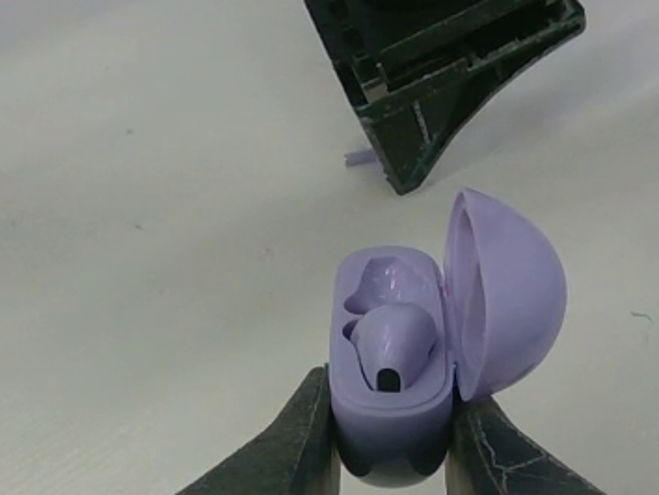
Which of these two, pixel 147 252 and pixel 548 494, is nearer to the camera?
pixel 548 494

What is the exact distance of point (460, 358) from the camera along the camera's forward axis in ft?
0.376

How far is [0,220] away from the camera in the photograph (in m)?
0.380

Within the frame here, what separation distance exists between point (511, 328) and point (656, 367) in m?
0.230

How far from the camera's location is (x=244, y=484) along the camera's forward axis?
8.7cm

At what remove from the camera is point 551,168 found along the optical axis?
37.6 centimetres

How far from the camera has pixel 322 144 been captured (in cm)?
39.7

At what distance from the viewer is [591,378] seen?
0.986 ft

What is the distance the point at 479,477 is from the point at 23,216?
34.1 centimetres

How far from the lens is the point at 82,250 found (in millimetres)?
364

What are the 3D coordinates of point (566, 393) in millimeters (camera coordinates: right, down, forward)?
(101, 62, 297)

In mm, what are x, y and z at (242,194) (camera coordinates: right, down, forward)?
(-43, -26, 379)

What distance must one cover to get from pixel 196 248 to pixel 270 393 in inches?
3.49

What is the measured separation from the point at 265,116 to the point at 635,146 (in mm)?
202

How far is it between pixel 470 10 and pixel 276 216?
143 mm

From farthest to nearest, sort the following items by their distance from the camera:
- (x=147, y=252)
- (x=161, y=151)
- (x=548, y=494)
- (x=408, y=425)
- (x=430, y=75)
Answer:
(x=161, y=151), (x=147, y=252), (x=430, y=75), (x=408, y=425), (x=548, y=494)

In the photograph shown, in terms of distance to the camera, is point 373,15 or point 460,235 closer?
point 460,235

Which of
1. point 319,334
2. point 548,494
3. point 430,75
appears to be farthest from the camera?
point 319,334

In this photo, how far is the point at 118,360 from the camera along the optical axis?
12.82 inches

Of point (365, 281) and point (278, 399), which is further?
point (278, 399)

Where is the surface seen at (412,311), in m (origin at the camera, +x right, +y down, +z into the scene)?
(0.014, 0.011, 0.119)

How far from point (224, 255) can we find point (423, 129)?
112 mm

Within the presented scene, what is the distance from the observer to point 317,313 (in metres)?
0.331
